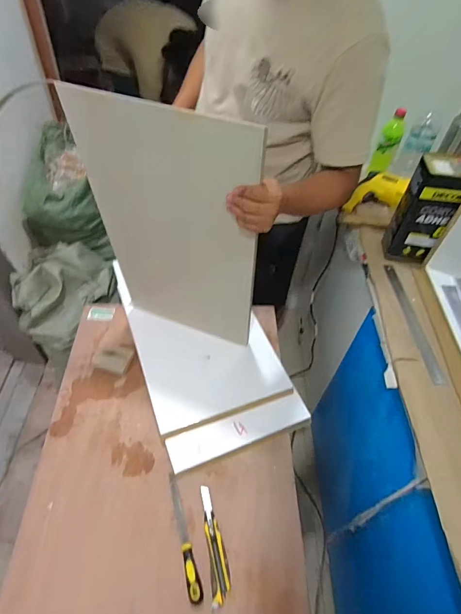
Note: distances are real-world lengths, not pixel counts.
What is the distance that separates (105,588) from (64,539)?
13.4 centimetres

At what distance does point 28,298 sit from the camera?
4.076 ft

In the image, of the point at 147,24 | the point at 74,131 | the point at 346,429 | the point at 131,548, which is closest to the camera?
the point at 74,131

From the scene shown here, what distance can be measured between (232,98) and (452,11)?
29.21 inches

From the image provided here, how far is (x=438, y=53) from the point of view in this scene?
108.2cm

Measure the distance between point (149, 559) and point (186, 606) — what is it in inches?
4.45

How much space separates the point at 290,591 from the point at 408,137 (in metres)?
1.230

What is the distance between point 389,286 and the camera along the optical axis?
0.896m

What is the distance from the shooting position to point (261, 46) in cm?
72.4

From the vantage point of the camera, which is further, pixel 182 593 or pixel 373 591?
pixel 373 591

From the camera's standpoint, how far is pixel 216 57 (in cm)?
80.9

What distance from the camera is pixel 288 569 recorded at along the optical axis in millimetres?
773

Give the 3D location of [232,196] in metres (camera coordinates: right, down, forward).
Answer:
(0.003, -0.191, 0.639)

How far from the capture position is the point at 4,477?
129.6 centimetres

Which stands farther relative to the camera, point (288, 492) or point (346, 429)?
point (346, 429)

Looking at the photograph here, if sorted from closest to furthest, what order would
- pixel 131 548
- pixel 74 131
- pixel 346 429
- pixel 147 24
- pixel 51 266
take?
pixel 74 131 → pixel 131 548 → pixel 346 429 → pixel 51 266 → pixel 147 24

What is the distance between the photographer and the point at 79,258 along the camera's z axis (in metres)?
1.339

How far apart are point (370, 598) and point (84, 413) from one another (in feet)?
2.801

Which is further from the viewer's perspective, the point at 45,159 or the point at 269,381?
the point at 45,159

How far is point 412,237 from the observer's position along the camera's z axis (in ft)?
2.950

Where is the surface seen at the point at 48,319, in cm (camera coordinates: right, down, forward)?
(-63.4, 4.3, 129.3)

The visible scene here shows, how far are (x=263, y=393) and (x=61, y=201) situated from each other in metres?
0.937

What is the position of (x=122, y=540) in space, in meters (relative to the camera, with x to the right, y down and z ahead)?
(-0.232, 0.498, 0.791)
